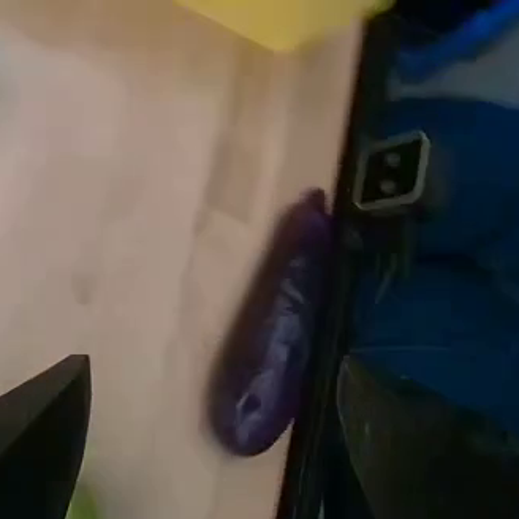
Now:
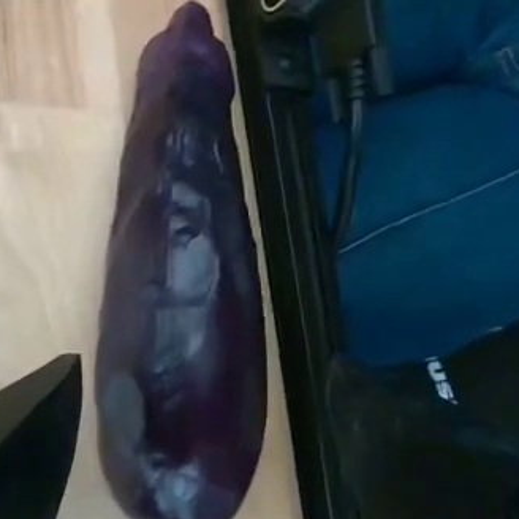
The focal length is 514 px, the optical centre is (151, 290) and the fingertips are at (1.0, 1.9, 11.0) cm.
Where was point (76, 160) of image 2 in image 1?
[237, 250]
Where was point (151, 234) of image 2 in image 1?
[268, 302]
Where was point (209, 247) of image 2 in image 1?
[298, 322]
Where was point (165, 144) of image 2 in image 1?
[288, 264]
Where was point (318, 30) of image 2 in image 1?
[380, 226]
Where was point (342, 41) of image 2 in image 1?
[390, 239]
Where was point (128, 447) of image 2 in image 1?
[233, 398]
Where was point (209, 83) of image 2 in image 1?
[317, 239]
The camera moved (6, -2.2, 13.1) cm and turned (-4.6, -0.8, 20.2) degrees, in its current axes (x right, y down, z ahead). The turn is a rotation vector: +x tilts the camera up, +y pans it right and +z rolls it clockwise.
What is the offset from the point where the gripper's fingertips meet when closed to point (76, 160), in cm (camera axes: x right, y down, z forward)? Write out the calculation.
Same point in image 1: (237, 250)
Lens distortion: small
Corrected for the turn = (237, 250) rotated by (4.6, 0.8, -20.2) degrees = (219, 180)
Disparity in x = 219 - 76 = 143 px
Pixels from centre = 219 - 151 = 68 px
Depth = (focal length · move right - pixels from centre · move ahead) / disparity = (514 · 6 - 68 · 13.1) / 143 = (3084 - 890.8) / 143 = 2193.2 / 143 = 15.3 cm
Right of the camera = (x - centre x) · depth / focal length = (76 - 151) · 15.3 / 514 = -2.2 cm
Down from the camera = (y - centre y) · depth / focal length = (160 - 290) · 15.3 / 514 = -3.9 cm
From the fingertips = (right, down, depth) - fingertips = (-2.2, -3.9, 15.3) - (1.0, 1.9, 11.0) = (-3.2, -5.8, 4.3) cm
Between the fingers? no
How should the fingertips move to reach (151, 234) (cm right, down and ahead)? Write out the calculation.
Same point in image 1: (268, 302)
Lens distortion: small
Corrected for the turn = (268, 302) rotated by (4.6, 0.8, -20.2) degrees = (266, 219)
Disparity in x = 266 - 151 = 115 px
Pixels from centre = 266 - 151 = 115 px
Depth = (focal length · move right - pixels from centre · move ahead) / disparity = (514 · 6 - 115 · 13.1) / 115 = (3084 - 1506.5) / 115 = 1577.5 / 115 = 13.7 cm
Right of the camera = (x - centre x) · depth / focal length = (151 - 151) · 13.7 / 514 = 0.0 cm
Down from the camera = (y - centre y) · depth / focal length = (234 - 290) · 13.7 / 514 = -1.5 cm
From the fingertips = (right, down, depth) - fingertips = (0.0, -1.5, 13.7) - (1.0, 1.9, 11.0) = (-1.0, -3.4, 2.7) cm
Between the fingers? no
